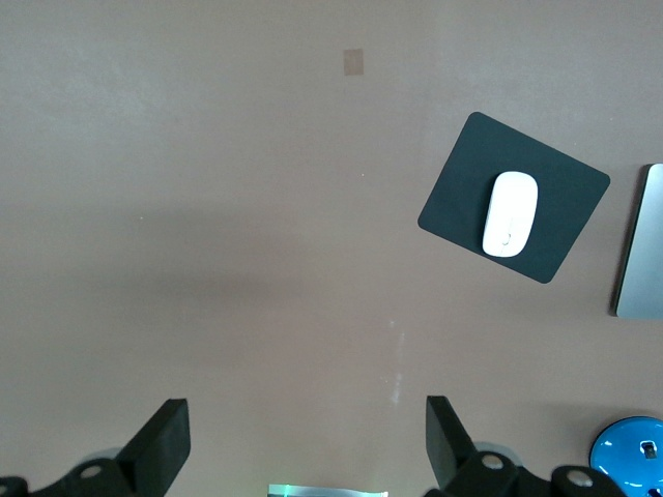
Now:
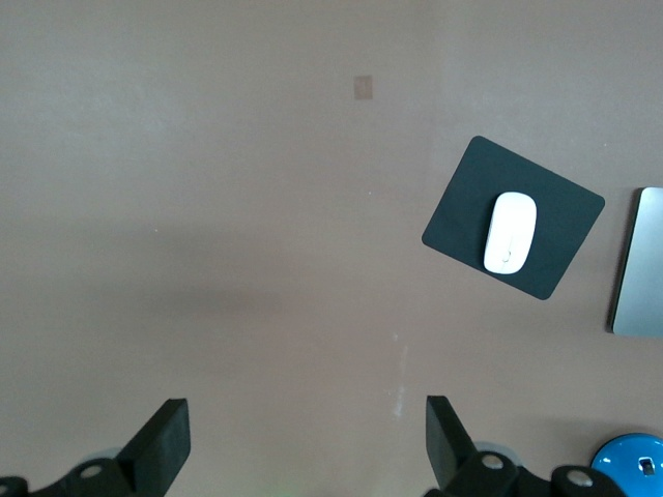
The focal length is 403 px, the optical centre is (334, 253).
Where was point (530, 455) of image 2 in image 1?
[530, 439]
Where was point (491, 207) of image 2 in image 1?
[490, 188]
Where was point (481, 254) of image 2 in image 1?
[479, 237]
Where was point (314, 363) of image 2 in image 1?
[309, 352]
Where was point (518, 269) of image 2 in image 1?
[518, 252]
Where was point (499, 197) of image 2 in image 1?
[499, 177]
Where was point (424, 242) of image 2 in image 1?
[420, 226]
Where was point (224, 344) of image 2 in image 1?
[216, 333]
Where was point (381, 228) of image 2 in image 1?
[375, 211]
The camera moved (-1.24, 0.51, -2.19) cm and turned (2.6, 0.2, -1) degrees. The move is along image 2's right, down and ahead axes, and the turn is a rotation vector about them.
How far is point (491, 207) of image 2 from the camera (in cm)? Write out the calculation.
Same point in image 1: (490, 188)
Lens distortion: small
Without the rotation = (490, 188) rotated by (-2.6, -0.2, 1) degrees = (488, 209)
Disparity in x = 488 - 491 = -3 px, too small to triangulate
Estimated depth ≈ 55.1 cm
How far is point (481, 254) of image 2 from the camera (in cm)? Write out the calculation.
Same point in image 1: (479, 237)
Lens distortion: small
Without the rotation = (479, 237) rotated by (-2.6, -0.2, 1) degrees = (477, 258)
Disparity in x = 477 - 481 = -4 px, too small to triangulate
Estimated depth ≈ 56.4 cm
